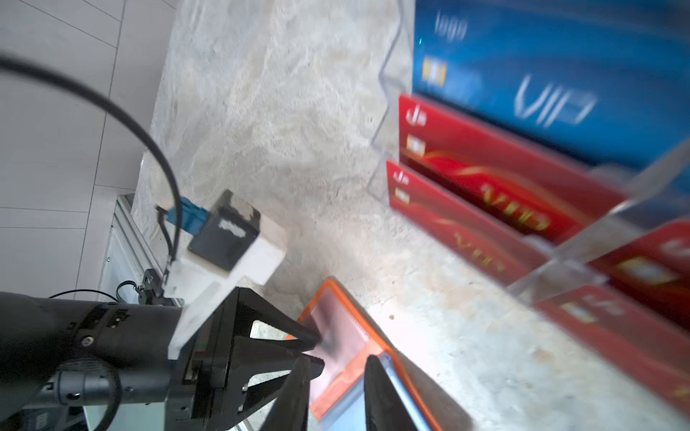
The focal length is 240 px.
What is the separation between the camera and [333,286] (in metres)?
0.21

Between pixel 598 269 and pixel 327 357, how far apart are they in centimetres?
18.8

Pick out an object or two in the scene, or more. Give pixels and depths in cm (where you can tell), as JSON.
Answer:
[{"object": "credit cards", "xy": [486, 178], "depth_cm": 10.8}, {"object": "clear stand", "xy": [583, 246]}]

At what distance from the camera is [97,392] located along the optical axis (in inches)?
5.23

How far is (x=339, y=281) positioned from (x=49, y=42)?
21.11 inches

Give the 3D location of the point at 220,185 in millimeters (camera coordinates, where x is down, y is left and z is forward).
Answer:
(-56, 146, 311)

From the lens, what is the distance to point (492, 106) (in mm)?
93

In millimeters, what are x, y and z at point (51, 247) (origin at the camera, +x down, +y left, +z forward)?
(26, 561, 481)

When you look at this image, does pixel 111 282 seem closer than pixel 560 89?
No

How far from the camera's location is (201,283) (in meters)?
0.14

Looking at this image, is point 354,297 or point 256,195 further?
point 256,195

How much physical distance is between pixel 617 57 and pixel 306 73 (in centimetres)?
22.0

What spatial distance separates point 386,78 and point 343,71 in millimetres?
43

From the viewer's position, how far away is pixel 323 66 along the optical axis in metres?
0.22

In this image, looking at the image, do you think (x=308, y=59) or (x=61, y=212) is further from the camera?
(x=61, y=212)

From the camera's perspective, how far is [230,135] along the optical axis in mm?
299

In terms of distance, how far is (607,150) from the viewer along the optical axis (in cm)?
7.6

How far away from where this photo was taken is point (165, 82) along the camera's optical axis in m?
0.39
